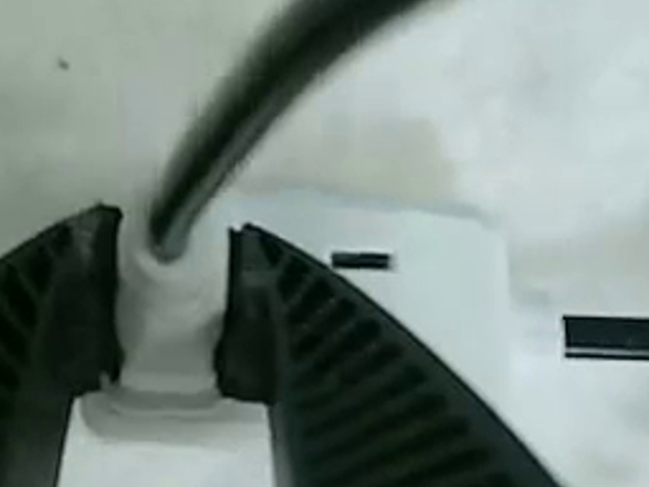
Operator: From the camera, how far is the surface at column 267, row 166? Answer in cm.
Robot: Roughly 14.6 cm from the viewpoint.
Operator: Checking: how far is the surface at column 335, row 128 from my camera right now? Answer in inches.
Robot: It's roughly 5.8 in from the lens.
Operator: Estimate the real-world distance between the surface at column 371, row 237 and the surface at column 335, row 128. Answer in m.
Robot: It's about 0.014 m.
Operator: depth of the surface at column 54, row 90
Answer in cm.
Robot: The depth is 14.2 cm.
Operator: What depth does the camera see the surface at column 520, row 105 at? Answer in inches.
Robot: About 5.9 in from the camera.
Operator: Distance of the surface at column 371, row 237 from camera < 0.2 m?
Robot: yes
